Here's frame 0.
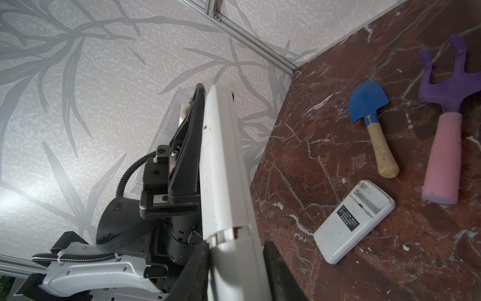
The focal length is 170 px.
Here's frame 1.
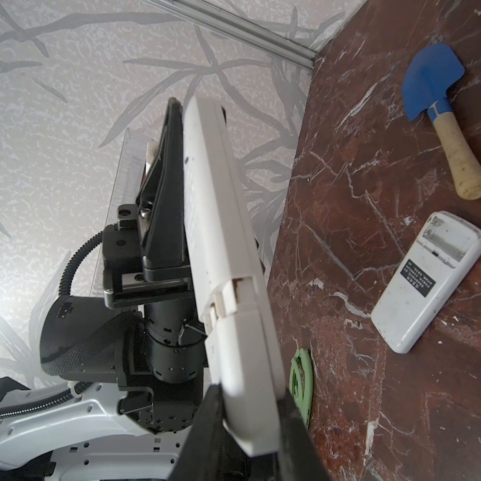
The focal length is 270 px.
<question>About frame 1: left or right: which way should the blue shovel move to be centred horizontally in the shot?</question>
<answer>left</answer>
